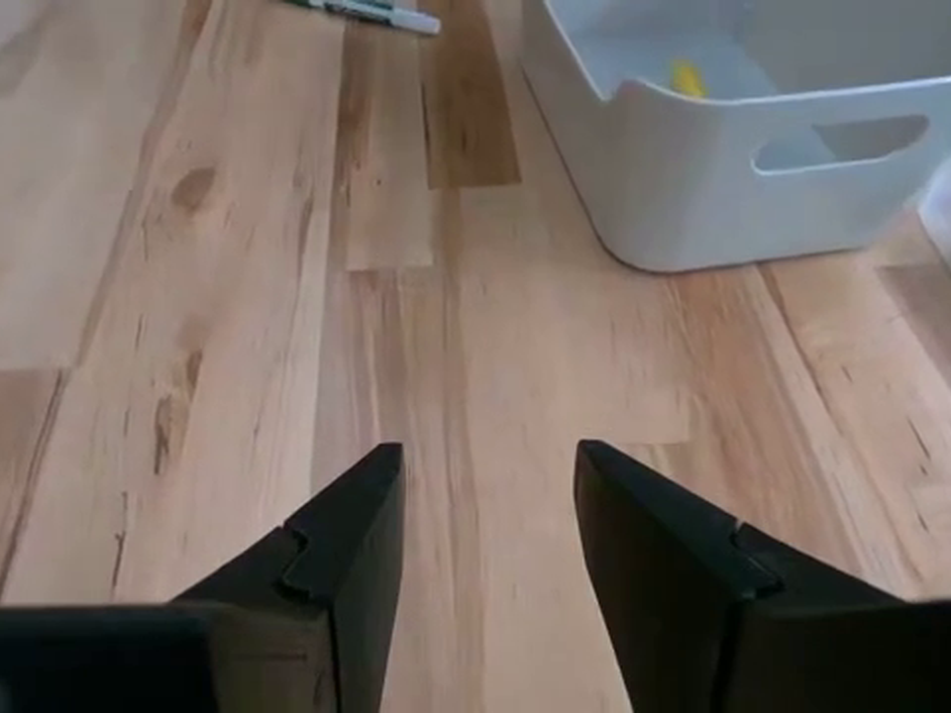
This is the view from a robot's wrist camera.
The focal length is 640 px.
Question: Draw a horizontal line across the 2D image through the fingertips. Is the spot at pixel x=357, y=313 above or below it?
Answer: above

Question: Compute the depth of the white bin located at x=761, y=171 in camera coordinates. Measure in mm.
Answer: 217

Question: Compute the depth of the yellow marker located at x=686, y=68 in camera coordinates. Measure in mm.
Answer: 343

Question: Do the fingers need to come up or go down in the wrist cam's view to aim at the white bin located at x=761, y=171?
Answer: up

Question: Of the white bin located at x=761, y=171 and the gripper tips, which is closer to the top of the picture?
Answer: the white bin located at x=761, y=171

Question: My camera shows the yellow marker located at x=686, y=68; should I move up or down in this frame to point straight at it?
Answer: up

